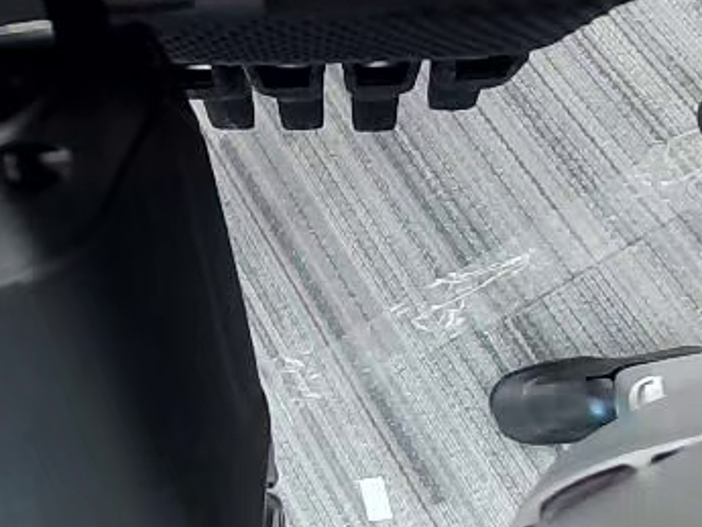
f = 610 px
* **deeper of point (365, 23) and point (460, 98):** Point (460, 98).
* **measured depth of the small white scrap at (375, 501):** 0.625 meters.
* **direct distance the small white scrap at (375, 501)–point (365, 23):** 0.620 meters.
